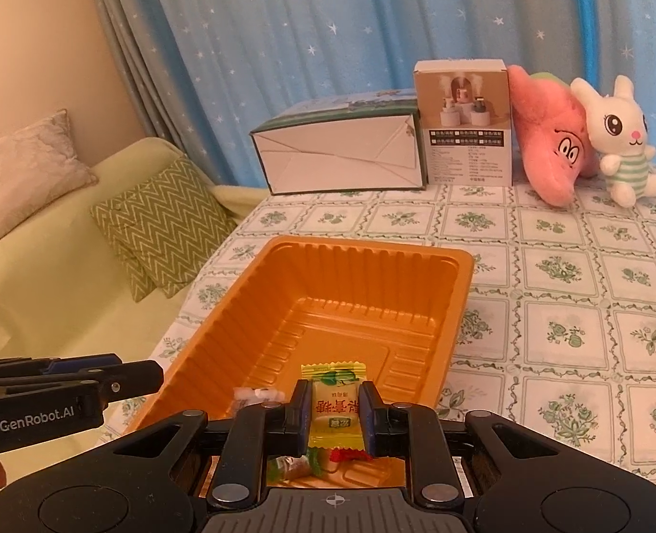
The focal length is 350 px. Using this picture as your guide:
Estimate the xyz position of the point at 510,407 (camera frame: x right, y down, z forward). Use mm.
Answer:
(145, 109, 241)

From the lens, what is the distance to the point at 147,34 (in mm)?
1007

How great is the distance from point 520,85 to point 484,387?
40.6 centimetres

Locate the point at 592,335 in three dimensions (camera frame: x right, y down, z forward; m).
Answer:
(0.247, 0.057, 0.262)

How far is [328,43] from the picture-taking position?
772 millimetres

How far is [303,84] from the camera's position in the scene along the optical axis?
0.918m

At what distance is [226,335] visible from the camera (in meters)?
0.319

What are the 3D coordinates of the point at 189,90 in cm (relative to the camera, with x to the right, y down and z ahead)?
(-52.7, -69.1, 118.6)

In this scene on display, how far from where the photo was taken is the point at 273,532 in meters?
0.043

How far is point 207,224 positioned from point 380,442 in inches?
47.02

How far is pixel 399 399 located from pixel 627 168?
1.476 feet

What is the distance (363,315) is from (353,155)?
0.931ft

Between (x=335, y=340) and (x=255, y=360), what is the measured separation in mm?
83

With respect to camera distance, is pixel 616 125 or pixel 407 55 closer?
pixel 616 125

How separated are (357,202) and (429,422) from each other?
18.98 inches

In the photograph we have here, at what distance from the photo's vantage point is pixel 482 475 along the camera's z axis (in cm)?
6.5

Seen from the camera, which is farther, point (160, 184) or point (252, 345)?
point (160, 184)

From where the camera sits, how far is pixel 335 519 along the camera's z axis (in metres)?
0.047

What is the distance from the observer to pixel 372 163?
0.533 m

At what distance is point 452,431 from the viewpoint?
0.083 meters

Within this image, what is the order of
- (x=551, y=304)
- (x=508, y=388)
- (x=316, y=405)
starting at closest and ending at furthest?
1. (x=316, y=405)
2. (x=508, y=388)
3. (x=551, y=304)

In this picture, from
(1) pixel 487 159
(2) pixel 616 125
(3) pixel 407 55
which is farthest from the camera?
(3) pixel 407 55

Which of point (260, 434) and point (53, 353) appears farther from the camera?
point (53, 353)
